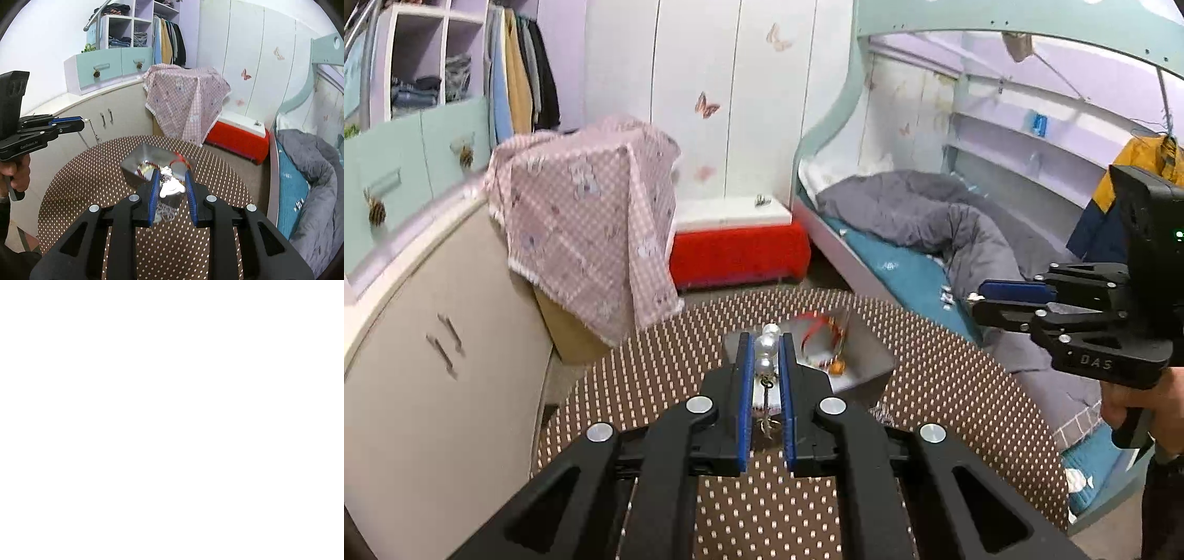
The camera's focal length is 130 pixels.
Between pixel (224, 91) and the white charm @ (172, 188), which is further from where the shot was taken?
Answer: pixel (224, 91)
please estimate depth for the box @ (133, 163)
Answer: about 29.4 cm
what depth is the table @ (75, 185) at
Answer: about 27.5 cm
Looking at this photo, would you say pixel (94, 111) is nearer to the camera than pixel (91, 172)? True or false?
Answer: false
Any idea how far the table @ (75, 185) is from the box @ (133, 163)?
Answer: about 18.6 cm
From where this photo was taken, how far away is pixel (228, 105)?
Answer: about 149.2 cm
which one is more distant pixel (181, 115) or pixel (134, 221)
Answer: pixel (181, 115)
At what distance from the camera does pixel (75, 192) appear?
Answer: about 25.7 cm
